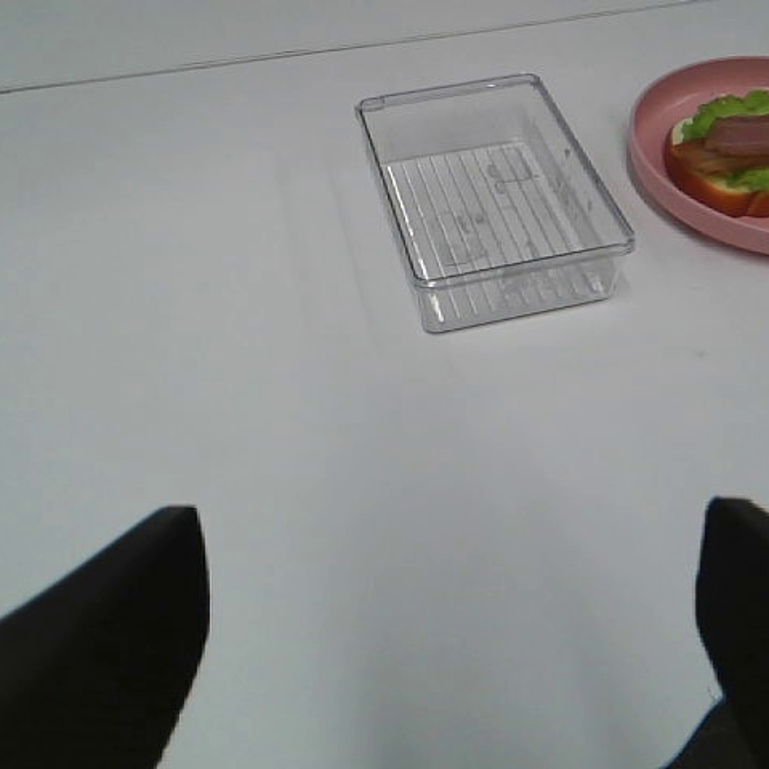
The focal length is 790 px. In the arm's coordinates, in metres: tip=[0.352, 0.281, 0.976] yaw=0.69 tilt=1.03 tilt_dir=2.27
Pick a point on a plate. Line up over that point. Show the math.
Plate: pixel (696, 202)
Spot straight below the gripper: below the picture
Gap right in the picture ≈ 0.163 m
Gap up in the picture ≈ 0.342 m
Picture right, in the arm's axes = (cos(yaw), sin(yaw)) = (cos(0.69), sin(0.69)) = (0.771, 0.637)
Picture up, in the arm's axes = (-sin(yaw), cos(yaw)) = (-0.637, 0.771)
Move = gap right × picture right + gap up × picture up = 0.163 × (0.771, 0.637) + 0.342 × (-0.637, 0.771) = (-0.092, 0.368) m
New position = tip + move = (0.352, 0.281) + (-0.092, 0.368) = (0.260, 0.649) m
Distance to move = √((-0.092)² + 0.368²) = 0.379 m
Lined up already (within 0.02 m)? 0.379 ≥ 0.02, so no
